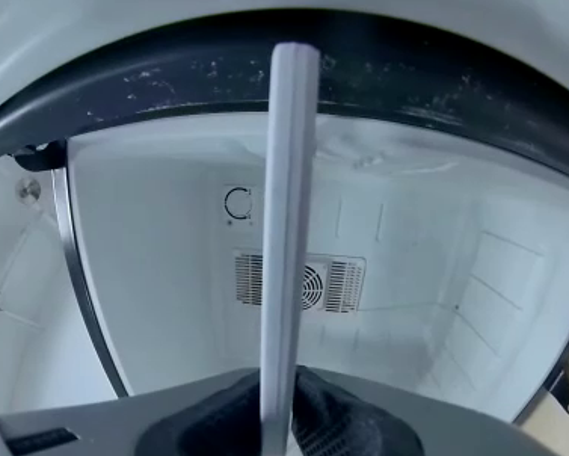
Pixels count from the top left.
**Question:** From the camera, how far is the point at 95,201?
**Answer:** around 141 millimeters

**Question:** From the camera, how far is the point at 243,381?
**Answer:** around 82 millimeters

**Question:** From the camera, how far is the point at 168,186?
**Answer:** around 213 millimeters

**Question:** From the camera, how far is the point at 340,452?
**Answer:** around 59 millimeters

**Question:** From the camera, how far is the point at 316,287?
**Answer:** around 342 millimeters

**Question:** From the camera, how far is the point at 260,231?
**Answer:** around 333 millimeters

